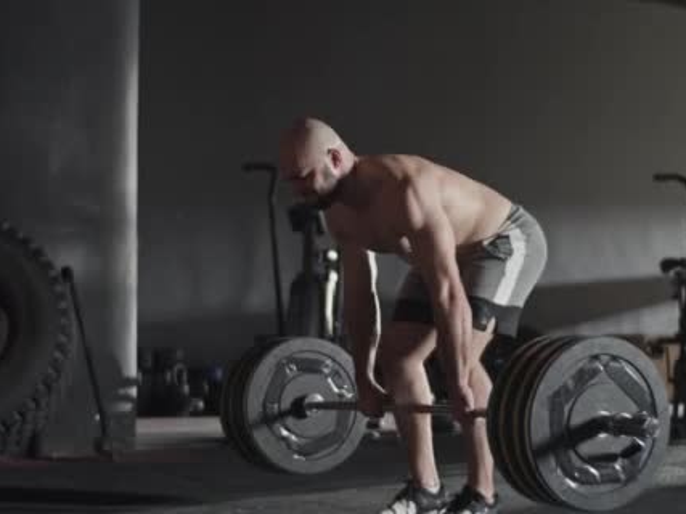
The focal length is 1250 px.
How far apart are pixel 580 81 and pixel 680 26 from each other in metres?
0.90

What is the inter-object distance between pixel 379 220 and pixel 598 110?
5.36 meters

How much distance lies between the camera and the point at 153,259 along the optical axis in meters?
6.62

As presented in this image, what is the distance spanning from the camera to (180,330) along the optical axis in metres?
6.67

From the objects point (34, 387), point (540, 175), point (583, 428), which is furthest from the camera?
point (540, 175)

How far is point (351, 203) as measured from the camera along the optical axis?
274cm

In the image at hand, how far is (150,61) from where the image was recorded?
263 inches

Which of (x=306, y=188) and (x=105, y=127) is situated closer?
(x=306, y=188)

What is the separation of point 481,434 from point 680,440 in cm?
224

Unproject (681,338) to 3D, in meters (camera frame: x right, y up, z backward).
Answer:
(1.32, -0.32, -4.85)

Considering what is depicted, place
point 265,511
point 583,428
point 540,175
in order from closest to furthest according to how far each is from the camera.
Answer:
point 583,428, point 265,511, point 540,175

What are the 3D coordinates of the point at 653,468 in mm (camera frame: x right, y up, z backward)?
(642, -437, -2573)

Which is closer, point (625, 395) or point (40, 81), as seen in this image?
point (625, 395)

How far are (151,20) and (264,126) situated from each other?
820 millimetres

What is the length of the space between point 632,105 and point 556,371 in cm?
573

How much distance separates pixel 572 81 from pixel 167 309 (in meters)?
2.93

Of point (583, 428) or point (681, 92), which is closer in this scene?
point (583, 428)

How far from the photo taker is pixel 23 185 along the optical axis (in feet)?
15.1

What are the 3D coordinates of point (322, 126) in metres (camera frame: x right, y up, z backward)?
(-0.04, 0.28, -2.67)

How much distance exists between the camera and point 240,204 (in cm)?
683

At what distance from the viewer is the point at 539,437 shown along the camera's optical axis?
2450 millimetres

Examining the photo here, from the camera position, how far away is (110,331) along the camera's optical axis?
15.5 ft

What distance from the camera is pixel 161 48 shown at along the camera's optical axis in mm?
6694
